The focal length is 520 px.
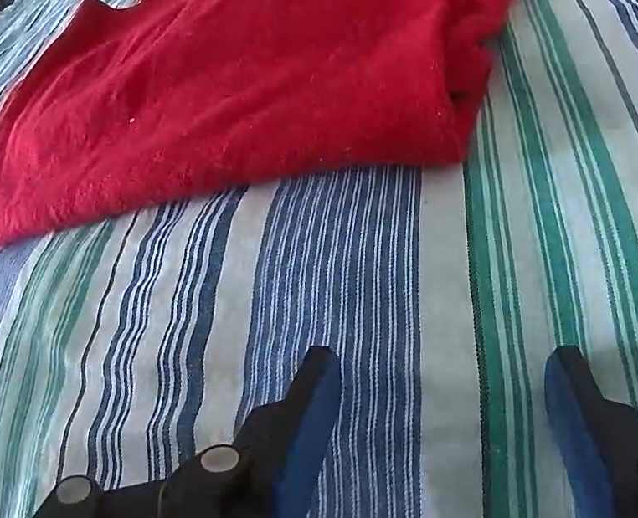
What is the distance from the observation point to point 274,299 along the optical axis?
6.41 inches

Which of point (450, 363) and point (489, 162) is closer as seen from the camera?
point (450, 363)

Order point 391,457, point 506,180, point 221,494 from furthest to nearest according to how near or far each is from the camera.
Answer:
point 506,180, point 391,457, point 221,494

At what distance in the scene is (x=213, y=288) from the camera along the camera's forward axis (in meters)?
0.176

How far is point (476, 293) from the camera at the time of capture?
13.8 cm

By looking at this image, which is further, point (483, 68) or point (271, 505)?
point (483, 68)

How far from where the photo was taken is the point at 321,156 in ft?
0.583

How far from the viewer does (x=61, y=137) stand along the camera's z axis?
0.269 m

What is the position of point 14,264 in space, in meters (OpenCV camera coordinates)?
(-0.167, 0.006, 0.247)

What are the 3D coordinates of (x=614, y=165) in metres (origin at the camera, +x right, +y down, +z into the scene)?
(0.088, -0.028, 0.136)

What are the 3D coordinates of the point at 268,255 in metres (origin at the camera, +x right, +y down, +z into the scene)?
(-0.017, -0.001, 0.172)

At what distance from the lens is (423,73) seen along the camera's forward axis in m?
0.167

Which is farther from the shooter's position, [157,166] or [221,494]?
[157,166]

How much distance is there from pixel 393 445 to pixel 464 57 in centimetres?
13.7

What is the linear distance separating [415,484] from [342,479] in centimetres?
1.9

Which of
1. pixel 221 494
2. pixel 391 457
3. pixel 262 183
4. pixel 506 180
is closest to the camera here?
pixel 221 494

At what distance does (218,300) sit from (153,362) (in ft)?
0.104

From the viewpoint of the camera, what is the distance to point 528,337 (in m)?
0.124

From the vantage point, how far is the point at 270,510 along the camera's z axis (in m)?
0.074

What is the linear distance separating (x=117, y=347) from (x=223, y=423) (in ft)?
0.193

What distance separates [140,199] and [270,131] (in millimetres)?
69

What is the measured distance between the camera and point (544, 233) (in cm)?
13.8

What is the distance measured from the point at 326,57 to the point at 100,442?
16.9 cm
